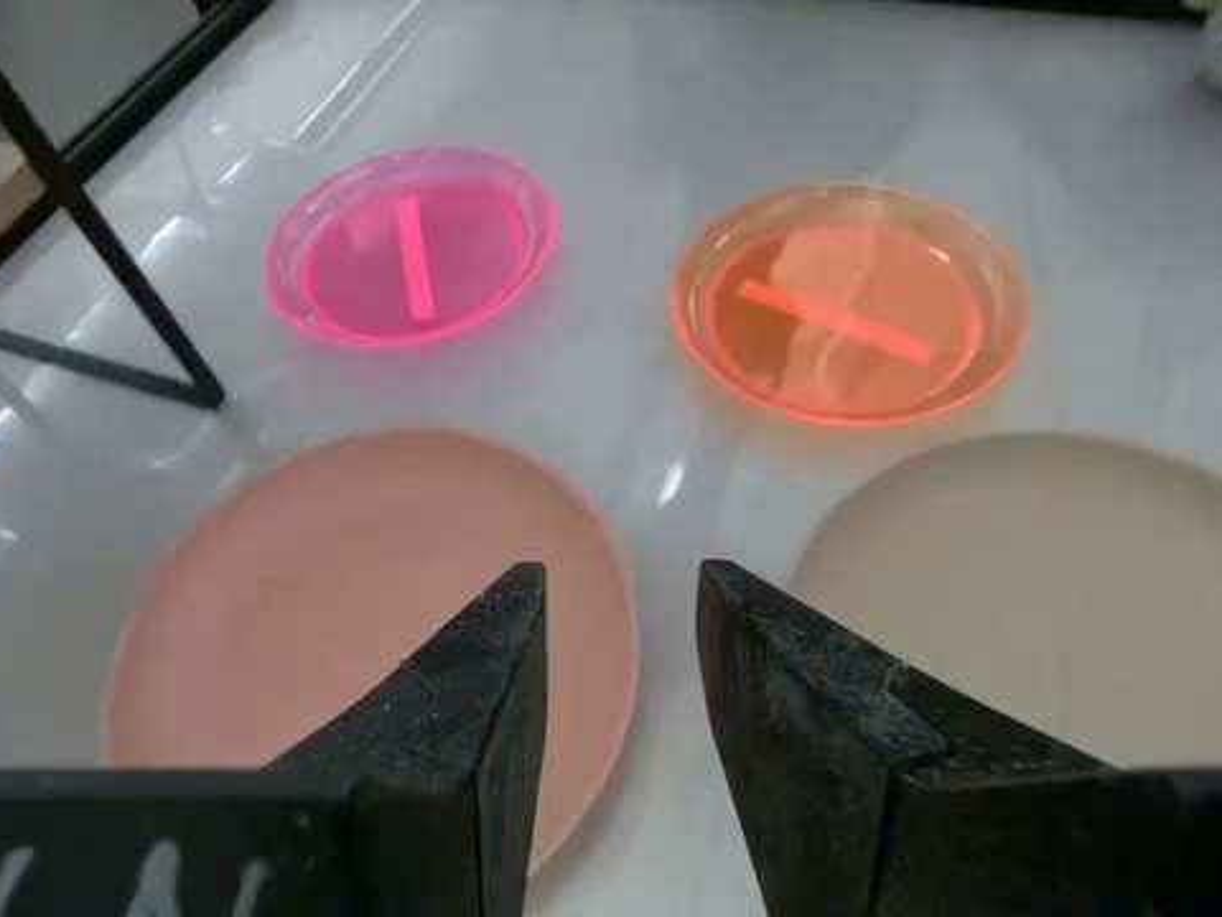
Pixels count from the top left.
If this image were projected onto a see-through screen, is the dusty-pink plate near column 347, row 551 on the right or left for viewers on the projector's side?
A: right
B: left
B
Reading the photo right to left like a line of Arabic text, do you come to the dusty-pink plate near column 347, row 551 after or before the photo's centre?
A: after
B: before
A
